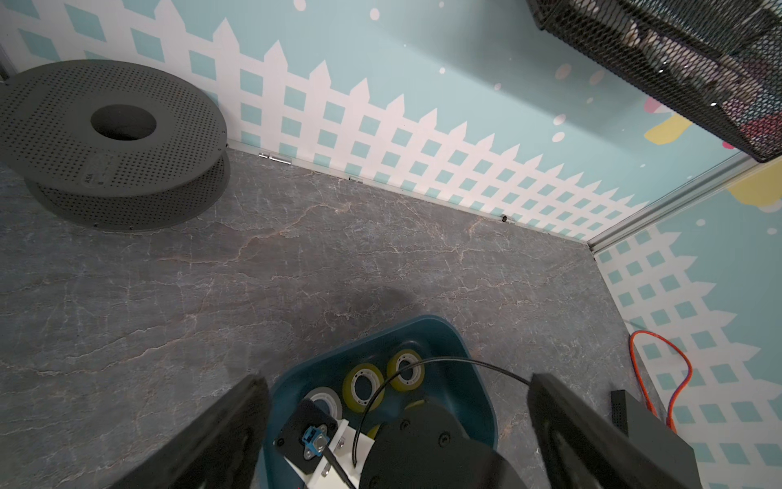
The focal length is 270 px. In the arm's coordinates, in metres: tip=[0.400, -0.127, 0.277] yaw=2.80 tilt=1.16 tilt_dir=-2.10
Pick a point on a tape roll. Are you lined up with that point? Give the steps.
Tape roll: pixel (365, 371)
Spot straight below the gripper: (324, 423)
Gap right in the picture ≈ 0.066 m
Gap up in the picture ≈ 0.061 m
Picture right, in the arm's axes = (cos(yaw), sin(yaw)) = (cos(2.80), sin(2.80)) = (-0.942, 0.335)
Picture up, in the arm's axes = (-sin(yaw), cos(yaw)) = (-0.335, -0.942)
Move = gap right × picture right + gap up × picture up = 0.066 × (-0.942, 0.335) + 0.061 × (-0.335, -0.942) = (-0.083, -0.035) m
New position = tip + move = (0.400, -0.127) + (-0.083, -0.035) = (0.317, -0.162) m
Distance to move = √((-0.083)² + (-0.035)²) = 0.090 m
Lined up (within 0.02 m)? 0.090 ≥ 0.02, so no
